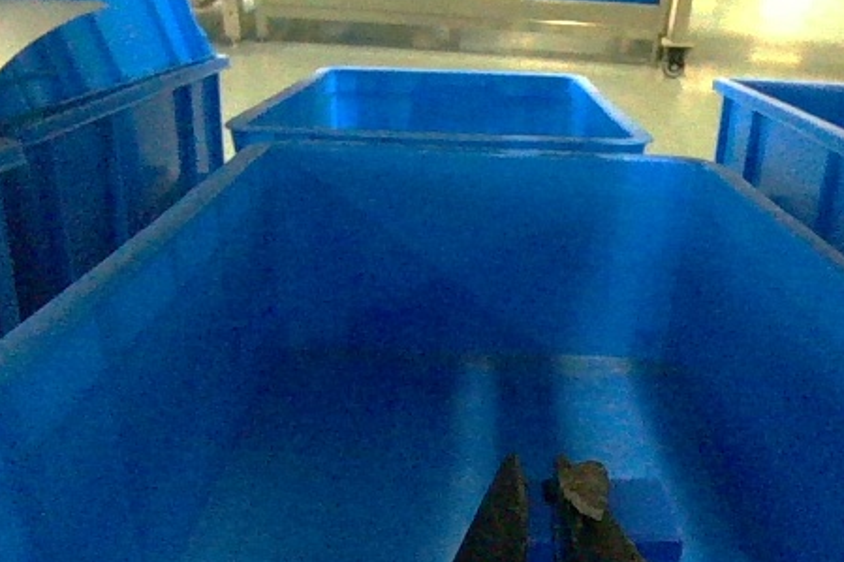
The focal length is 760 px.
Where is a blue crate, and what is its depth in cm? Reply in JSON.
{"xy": [386, 115], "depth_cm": 94.1}
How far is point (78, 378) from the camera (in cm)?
25.2
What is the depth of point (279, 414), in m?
0.486
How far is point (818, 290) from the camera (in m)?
0.343
